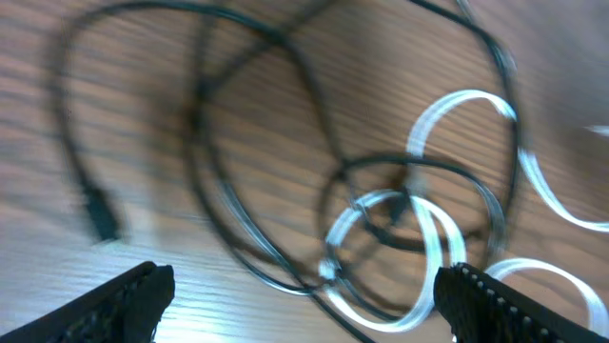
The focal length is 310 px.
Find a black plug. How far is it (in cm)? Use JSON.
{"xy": [102, 215], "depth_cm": 14.3}
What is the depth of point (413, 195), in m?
0.203
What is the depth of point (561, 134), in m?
0.251
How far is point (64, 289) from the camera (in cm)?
14.1
